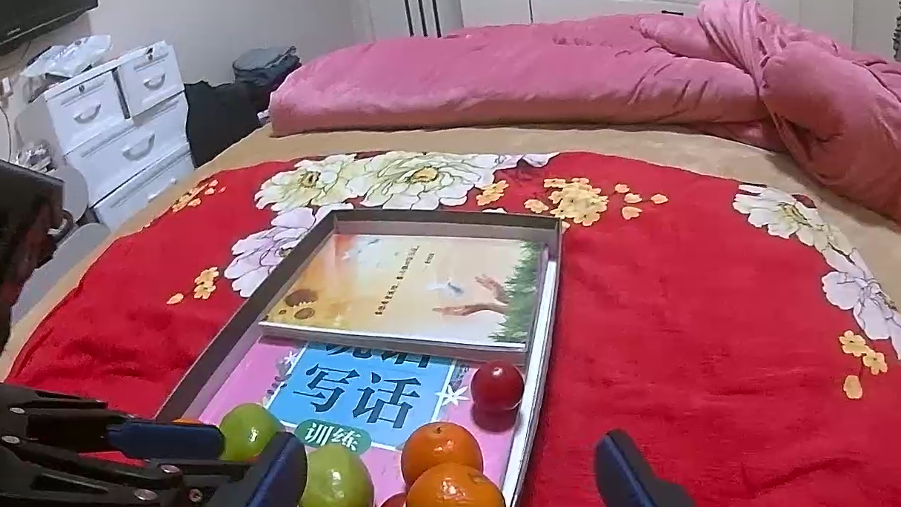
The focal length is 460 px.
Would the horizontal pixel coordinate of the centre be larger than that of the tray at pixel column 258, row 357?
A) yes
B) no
A)
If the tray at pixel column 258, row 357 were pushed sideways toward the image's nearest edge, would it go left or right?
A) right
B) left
B)
